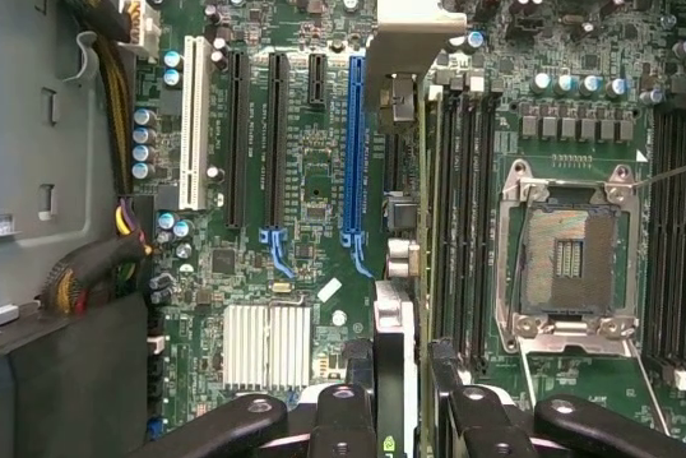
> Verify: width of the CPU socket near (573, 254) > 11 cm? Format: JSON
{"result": false}
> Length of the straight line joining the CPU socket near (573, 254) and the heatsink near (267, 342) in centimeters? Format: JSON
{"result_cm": 16.8}
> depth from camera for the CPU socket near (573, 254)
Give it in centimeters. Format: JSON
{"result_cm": 26.8}
